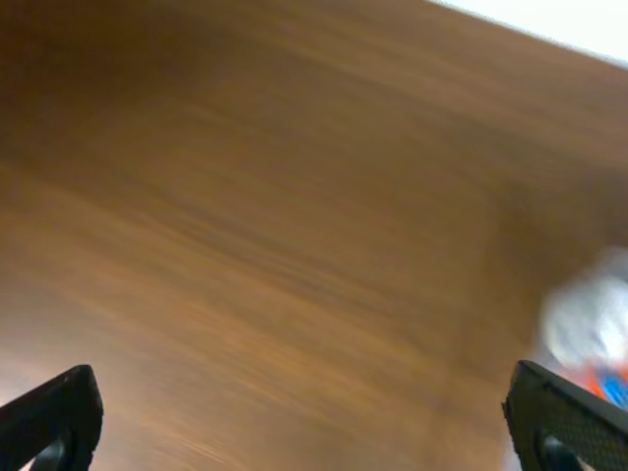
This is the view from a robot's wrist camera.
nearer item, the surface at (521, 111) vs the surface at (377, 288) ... The surface at (377, 288)
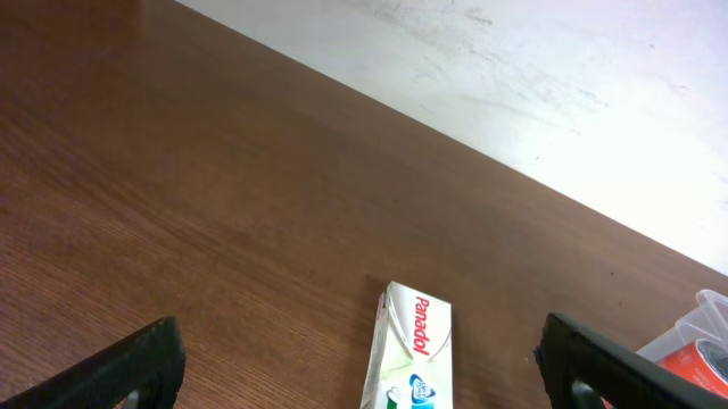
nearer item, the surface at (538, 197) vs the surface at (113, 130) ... The surface at (113, 130)
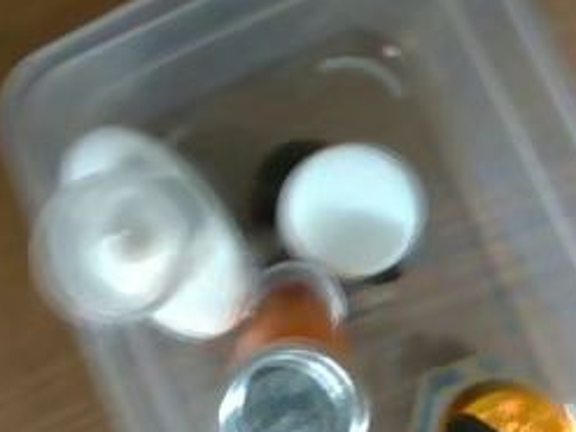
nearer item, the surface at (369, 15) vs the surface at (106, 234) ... The surface at (106, 234)
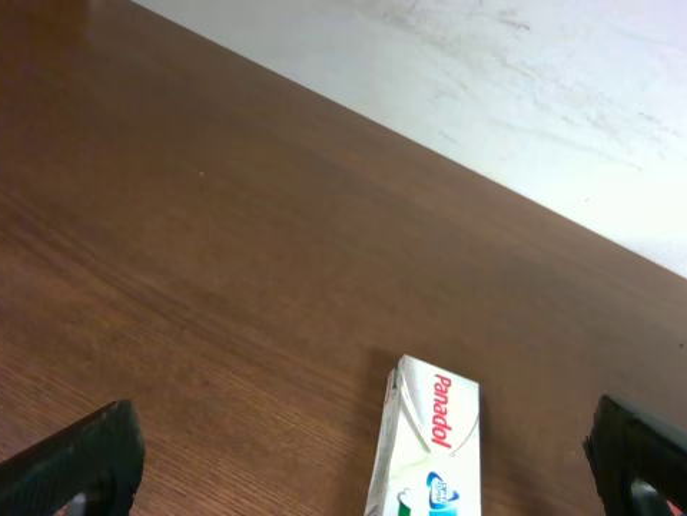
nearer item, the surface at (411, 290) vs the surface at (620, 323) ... The surface at (411, 290)
